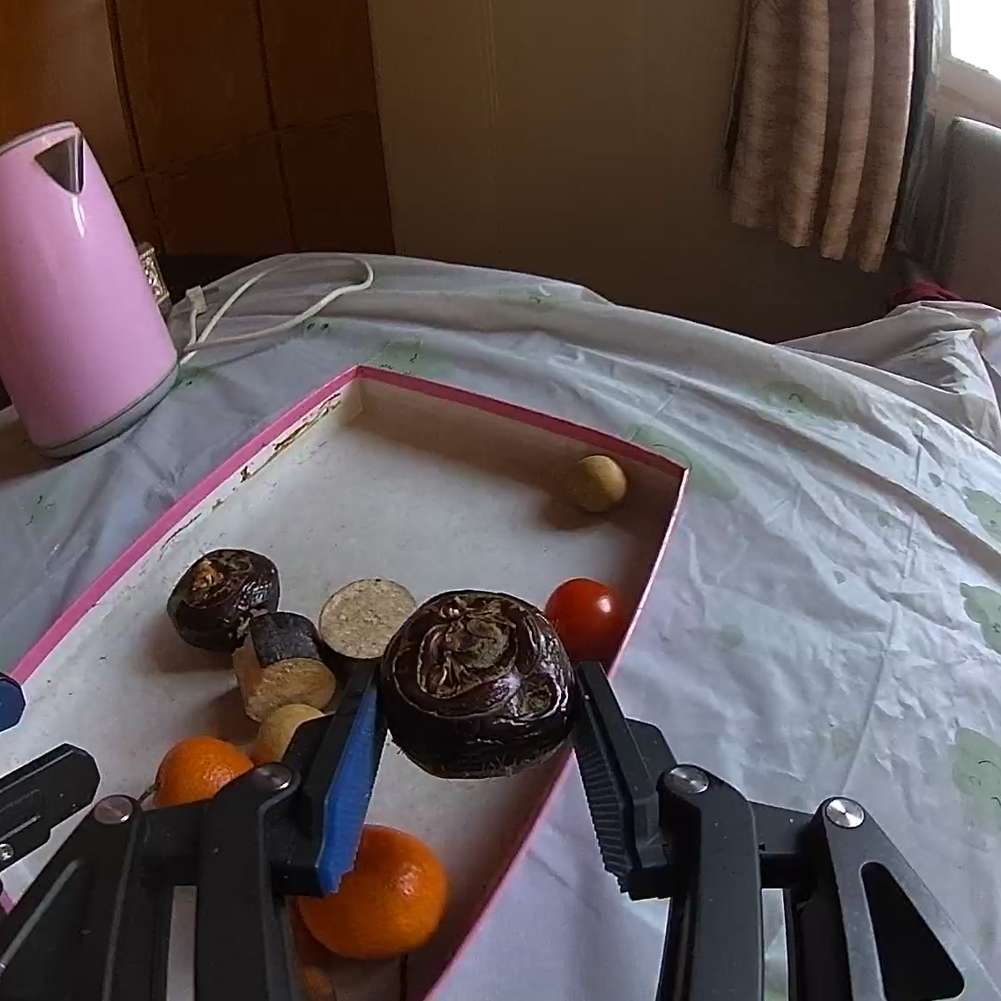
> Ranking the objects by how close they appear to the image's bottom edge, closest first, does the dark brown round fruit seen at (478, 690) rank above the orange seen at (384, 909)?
no
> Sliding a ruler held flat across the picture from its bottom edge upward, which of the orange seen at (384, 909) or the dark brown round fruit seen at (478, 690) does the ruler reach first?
the orange
